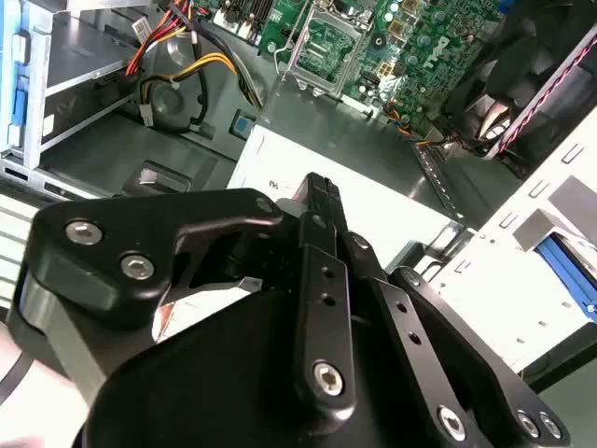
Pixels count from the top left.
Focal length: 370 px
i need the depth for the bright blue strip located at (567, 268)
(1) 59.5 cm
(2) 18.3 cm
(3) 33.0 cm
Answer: (3) 33.0 cm
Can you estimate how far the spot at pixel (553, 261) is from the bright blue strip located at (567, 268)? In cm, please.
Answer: 1.7 cm
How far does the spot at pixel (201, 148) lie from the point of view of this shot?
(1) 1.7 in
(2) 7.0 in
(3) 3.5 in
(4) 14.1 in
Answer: (4) 14.1 in
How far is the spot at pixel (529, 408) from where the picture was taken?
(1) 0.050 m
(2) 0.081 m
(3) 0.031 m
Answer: (2) 0.081 m
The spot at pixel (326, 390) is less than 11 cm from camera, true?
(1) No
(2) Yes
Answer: (2) Yes
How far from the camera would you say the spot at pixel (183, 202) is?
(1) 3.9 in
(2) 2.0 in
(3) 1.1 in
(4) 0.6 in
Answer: (1) 3.9 in
